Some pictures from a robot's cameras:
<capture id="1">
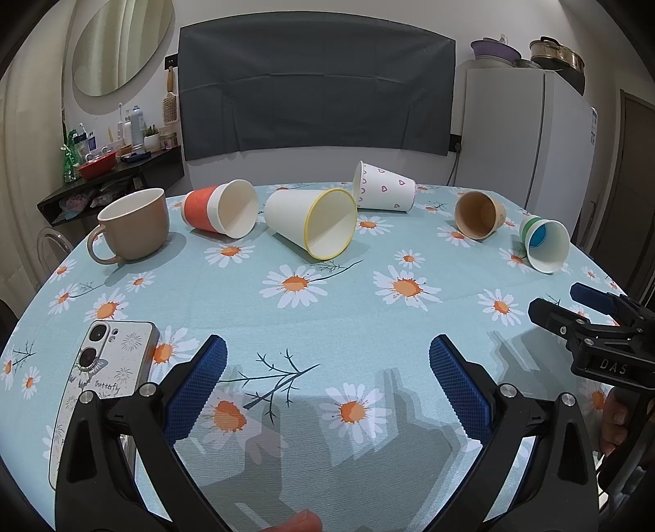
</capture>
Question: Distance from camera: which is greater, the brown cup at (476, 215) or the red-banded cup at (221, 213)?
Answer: brown cup

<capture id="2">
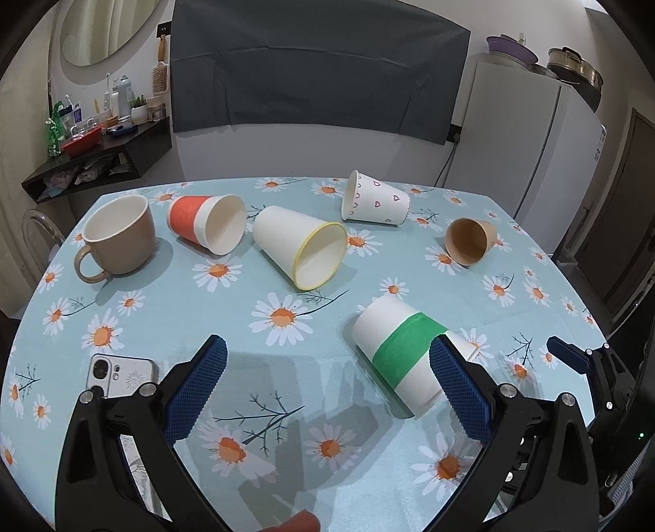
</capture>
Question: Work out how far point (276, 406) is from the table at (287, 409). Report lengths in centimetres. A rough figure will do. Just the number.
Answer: 1

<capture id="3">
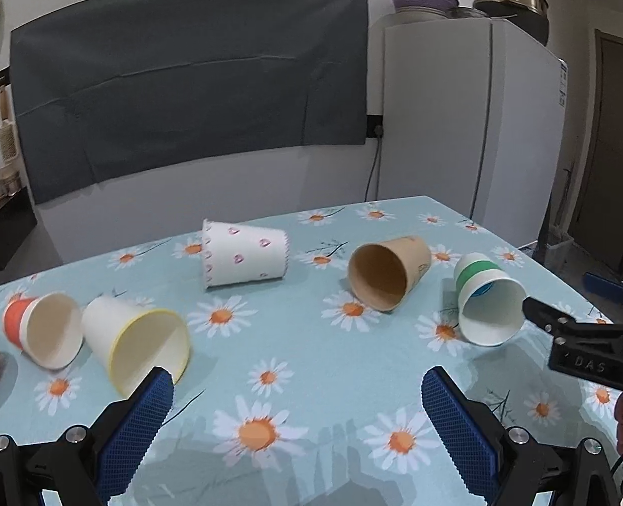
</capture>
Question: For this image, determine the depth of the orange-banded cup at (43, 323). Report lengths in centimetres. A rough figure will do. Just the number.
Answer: 20

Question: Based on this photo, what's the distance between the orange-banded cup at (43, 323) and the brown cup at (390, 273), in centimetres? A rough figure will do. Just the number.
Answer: 37

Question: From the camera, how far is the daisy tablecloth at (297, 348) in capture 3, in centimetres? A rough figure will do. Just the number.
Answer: 27

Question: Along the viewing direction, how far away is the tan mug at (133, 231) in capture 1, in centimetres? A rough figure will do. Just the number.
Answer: 23

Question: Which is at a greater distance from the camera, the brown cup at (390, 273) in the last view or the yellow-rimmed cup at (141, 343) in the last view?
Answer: brown cup

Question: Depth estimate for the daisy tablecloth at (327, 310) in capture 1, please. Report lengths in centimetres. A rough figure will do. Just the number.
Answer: 21

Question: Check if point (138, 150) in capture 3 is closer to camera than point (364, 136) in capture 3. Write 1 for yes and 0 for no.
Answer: 1

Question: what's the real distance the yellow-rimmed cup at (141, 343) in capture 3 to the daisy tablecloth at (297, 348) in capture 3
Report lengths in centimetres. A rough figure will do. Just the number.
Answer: 13

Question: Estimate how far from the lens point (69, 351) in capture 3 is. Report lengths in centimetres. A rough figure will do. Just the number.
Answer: 23

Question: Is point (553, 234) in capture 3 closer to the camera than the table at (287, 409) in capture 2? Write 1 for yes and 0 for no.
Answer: 0

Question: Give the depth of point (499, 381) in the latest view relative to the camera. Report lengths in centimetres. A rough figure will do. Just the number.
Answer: 23

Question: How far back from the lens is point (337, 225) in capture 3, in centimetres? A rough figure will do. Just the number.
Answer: 49

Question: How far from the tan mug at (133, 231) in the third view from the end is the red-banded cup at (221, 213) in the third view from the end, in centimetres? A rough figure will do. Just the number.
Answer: 11

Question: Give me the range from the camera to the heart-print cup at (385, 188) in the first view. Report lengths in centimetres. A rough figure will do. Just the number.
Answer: 35

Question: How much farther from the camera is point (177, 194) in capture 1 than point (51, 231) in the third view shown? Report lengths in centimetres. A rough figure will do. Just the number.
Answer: 18

